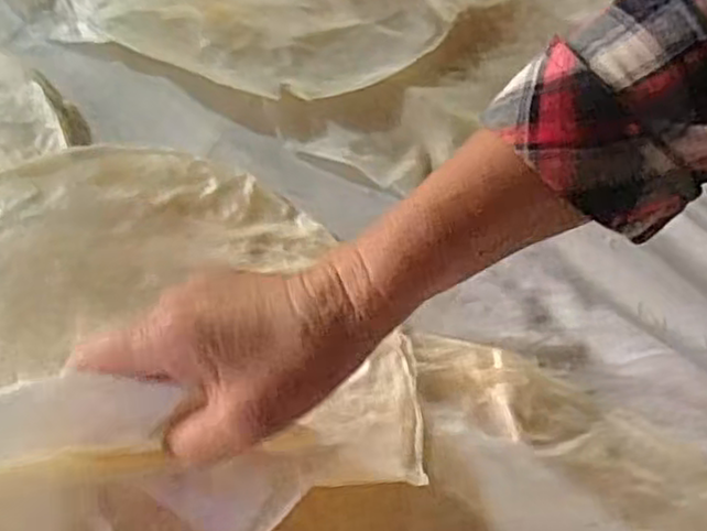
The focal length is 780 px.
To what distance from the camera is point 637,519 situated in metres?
0.43

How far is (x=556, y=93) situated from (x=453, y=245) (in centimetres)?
7.5

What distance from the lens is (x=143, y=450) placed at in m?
0.34

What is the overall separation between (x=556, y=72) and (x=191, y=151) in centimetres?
30.7

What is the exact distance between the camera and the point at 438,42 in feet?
1.89

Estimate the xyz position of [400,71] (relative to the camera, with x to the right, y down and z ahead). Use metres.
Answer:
(0.034, -0.143, 0.567)

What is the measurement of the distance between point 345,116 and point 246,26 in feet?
0.33

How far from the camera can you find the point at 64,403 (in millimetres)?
313

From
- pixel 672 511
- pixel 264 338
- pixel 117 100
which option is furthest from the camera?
pixel 117 100

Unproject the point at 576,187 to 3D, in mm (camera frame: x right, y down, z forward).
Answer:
(93, -33, 324)

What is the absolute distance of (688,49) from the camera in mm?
307

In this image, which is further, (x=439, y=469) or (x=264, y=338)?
(x=439, y=469)

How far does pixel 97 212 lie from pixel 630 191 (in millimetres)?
337

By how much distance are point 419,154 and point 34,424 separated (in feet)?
1.06

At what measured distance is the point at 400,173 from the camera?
1.777ft

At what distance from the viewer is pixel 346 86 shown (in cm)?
55.9

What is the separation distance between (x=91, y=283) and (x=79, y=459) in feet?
0.55

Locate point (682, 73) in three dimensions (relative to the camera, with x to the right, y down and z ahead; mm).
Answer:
(131, -77, 309)

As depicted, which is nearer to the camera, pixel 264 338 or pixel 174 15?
pixel 264 338

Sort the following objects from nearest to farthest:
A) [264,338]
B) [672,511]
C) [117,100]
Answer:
[264,338] < [672,511] < [117,100]

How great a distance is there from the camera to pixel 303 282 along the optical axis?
0.32 metres

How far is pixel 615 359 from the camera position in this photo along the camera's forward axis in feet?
1.56
